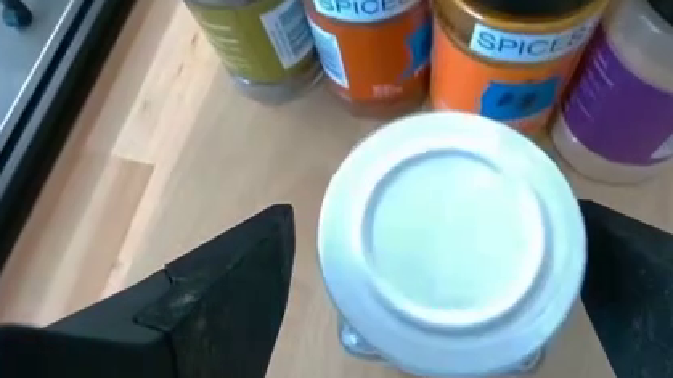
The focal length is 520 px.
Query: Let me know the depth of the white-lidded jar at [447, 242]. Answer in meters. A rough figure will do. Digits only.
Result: 0.08
